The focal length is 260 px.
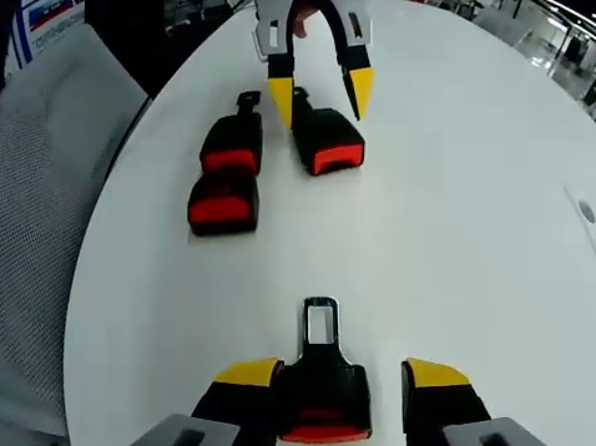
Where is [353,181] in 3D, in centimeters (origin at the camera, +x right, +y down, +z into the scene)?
(4.9, -3.7, 22.8)

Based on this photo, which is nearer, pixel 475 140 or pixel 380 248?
pixel 380 248

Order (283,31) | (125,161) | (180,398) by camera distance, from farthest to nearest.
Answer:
(125,161), (283,31), (180,398)

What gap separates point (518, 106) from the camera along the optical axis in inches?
13.42

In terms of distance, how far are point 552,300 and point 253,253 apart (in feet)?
0.914

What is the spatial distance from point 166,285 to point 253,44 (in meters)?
0.485

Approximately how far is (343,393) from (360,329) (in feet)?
0.189

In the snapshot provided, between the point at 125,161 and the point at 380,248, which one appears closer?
the point at 380,248

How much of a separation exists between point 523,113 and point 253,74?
0.483m

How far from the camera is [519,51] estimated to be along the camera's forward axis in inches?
28.62

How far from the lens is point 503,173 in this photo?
237 mm

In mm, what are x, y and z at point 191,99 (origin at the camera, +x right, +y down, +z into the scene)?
(-156, -175, 325)

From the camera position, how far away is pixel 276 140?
0.855 ft

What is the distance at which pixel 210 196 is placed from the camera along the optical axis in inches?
7.14

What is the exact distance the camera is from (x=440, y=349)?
148 millimetres

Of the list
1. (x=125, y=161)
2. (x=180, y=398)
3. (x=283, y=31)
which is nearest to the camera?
(x=180, y=398)

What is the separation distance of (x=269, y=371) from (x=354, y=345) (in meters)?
0.085

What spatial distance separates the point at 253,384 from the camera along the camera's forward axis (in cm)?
8.0

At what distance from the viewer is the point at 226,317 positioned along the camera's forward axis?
16.9 centimetres

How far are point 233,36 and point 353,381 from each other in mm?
658

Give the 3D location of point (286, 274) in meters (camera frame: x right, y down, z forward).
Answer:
(-0.009, 0.036, 0.184)

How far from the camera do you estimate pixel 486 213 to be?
207 millimetres

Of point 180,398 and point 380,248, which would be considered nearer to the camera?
point 180,398
